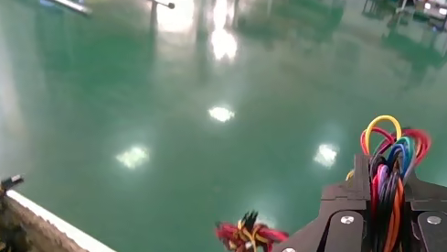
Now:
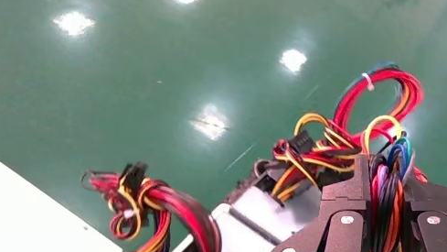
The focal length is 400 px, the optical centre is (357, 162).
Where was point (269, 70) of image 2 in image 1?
[305, 165]
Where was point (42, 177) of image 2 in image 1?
out of view
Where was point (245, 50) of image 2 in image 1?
[285, 150]
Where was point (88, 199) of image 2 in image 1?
out of view
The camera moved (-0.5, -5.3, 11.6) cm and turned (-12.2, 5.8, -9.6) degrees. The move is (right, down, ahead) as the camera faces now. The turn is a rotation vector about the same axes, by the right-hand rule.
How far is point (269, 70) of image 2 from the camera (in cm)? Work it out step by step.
In image 1: (305, 165)
Lens distortion: small
Corrected for the turn = (305, 165) rotated by (12.2, -5.8, 9.6) degrees = (269, 66)
Disparity in y = 66 - 70 = -4 px, too small to triangulate
Depth by eye ≈ 192.0 cm
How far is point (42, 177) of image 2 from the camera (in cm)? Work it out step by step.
In image 1: out of view, so can't triangulate
Depth by eye ≈ 119.0 cm
